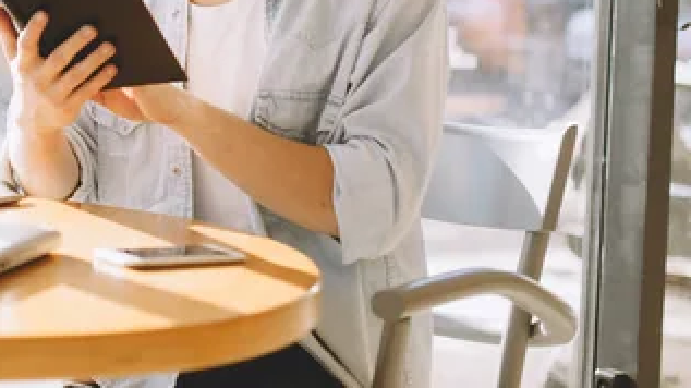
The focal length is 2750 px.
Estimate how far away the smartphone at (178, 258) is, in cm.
270.7
